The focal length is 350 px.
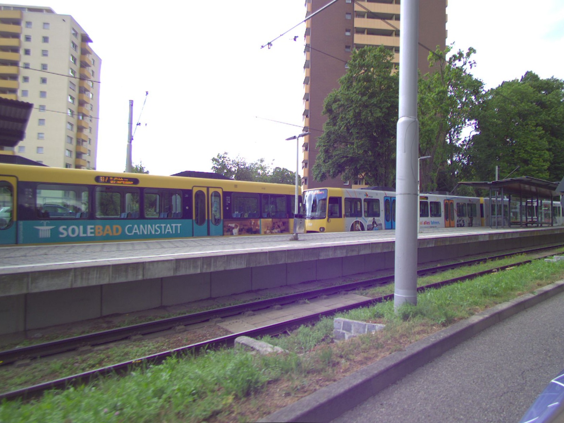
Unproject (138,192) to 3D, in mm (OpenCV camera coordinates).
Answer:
(-5338, -674, 13015)

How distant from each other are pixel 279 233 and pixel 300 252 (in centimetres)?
746

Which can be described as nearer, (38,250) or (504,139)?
(38,250)

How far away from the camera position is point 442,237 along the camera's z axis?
14278 millimetres

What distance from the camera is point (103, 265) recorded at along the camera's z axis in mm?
6279

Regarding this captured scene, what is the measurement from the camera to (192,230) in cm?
1441

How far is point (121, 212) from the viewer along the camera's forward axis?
15004 mm

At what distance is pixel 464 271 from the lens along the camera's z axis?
39.3 feet

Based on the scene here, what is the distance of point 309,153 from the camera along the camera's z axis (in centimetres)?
5790

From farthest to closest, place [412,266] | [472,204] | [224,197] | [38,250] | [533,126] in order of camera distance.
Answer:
[533,126], [472,204], [224,197], [412,266], [38,250]

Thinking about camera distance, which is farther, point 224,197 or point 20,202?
point 224,197

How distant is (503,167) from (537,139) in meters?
5.04

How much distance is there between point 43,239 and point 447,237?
14.9m

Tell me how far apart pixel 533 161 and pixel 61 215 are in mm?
53161

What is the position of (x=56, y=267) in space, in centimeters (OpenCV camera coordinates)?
(-377, 90, 584)

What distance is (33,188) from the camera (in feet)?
43.0

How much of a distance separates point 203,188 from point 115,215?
3637 mm

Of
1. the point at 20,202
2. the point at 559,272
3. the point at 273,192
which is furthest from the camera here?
the point at 273,192

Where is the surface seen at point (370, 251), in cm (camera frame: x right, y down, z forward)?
(285, 124, 1129)

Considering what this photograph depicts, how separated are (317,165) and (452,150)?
58.9ft

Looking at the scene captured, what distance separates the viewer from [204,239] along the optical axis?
12.9m

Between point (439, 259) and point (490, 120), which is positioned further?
point (490, 120)

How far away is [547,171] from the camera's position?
4532cm
